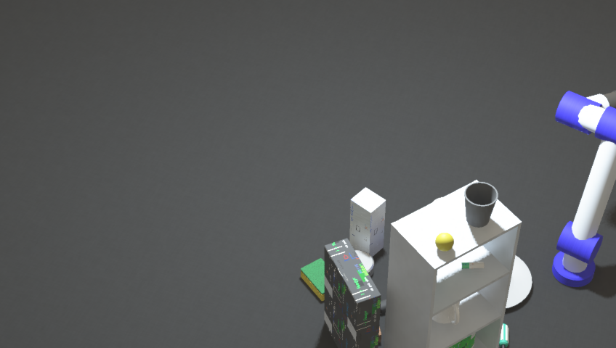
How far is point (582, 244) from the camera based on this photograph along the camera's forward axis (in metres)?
2.841

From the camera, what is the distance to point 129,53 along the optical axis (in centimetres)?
361.7

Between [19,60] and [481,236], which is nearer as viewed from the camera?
[481,236]

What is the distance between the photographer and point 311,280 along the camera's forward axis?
291.3 centimetres

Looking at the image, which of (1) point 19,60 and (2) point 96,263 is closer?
(2) point 96,263

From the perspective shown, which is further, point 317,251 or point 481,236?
point 317,251

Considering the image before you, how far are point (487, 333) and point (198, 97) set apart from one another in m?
1.214

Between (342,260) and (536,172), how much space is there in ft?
2.820

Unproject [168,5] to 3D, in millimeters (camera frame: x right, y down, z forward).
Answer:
(-467, -564, 3792)

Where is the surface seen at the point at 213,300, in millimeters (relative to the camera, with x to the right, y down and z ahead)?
(-241, 325, 2912)

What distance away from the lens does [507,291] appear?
2.598 meters

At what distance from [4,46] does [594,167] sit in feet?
6.332

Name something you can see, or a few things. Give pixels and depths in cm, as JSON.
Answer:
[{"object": "box", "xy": [350, 299], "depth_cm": 256.9}, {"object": "ball", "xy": [444, 241], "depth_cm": 235.1}]

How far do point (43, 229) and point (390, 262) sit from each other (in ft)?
3.509

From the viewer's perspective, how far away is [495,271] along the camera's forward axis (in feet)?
8.351

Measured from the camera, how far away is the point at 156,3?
3.801m

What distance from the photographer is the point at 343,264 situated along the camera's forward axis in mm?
2605

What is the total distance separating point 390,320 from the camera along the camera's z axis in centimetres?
264.8
